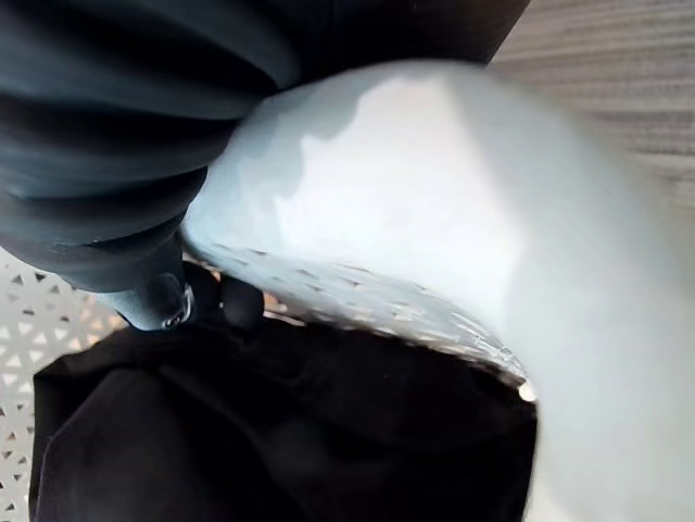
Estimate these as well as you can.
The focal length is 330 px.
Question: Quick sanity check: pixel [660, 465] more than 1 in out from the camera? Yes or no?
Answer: Yes.

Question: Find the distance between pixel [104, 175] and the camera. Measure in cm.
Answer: Somewhere near 5.0 cm.

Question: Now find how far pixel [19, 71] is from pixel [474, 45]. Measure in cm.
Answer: It's about 7.4 cm.

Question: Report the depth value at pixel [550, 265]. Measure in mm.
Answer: Maybe 53 mm.

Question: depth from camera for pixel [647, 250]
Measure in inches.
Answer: 1.9 in, roughly.

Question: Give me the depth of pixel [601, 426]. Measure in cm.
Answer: Pixel [601, 426] sits about 5.7 cm away.

